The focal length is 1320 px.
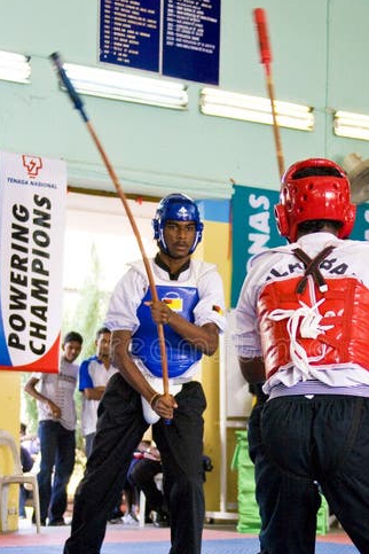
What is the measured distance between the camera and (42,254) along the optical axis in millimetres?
11619

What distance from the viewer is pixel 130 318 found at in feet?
19.8

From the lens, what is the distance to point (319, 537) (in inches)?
443

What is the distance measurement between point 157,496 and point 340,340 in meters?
9.16

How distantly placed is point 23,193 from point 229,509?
373cm

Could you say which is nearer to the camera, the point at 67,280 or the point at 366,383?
the point at 366,383

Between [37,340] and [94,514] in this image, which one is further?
[37,340]

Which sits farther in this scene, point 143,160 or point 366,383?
point 143,160

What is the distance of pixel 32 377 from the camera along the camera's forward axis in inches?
496

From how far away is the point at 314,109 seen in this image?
1344 centimetres

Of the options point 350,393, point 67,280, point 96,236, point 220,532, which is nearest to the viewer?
point 350,393

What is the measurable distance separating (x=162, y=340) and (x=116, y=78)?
22.1ft

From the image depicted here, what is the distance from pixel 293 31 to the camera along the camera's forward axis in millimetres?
13368

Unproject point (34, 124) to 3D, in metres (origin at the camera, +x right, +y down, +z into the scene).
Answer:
(-1.33, -1.35, 11.81)

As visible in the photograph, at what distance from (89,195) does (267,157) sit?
184 cm

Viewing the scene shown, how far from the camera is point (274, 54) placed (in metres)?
13.4

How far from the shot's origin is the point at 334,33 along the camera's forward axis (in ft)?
44.7

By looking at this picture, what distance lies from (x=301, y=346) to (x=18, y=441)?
800cm

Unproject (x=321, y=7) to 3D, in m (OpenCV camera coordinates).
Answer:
(1.40, -2.74, 13.55)

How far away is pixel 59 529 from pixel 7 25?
4.47 metres

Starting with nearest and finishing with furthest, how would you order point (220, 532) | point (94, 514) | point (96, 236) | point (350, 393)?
point (350, 393)
point (94, 514)
point (220, 532)
point (96, 236)

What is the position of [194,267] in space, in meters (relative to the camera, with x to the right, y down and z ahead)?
(0.05, -0.04, 6.17)

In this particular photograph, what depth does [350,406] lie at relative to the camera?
371 cm
